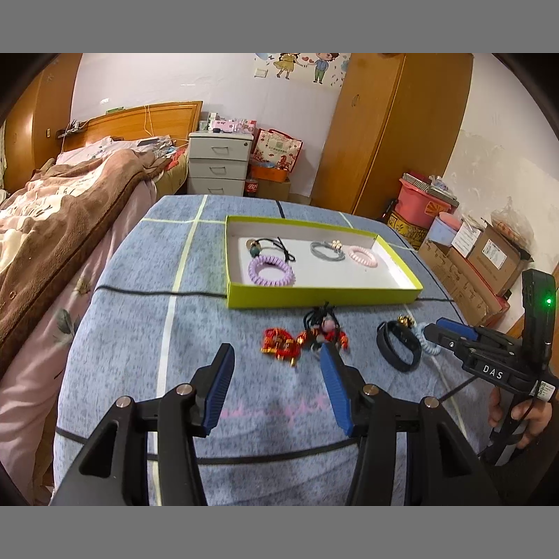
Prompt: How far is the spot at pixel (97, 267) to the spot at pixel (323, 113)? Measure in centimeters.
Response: 184.4 cm

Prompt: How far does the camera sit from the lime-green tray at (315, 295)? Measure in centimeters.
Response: 22.2 cm

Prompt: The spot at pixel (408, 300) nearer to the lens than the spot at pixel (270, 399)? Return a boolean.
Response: False

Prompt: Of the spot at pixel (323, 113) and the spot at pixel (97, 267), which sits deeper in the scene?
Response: The spot at pixel (323, 113)

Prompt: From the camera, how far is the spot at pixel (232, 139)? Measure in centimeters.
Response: 101.8 cm

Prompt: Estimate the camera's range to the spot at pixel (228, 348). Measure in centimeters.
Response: 11.1 cm

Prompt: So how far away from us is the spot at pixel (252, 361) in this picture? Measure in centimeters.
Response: 18.0 cm

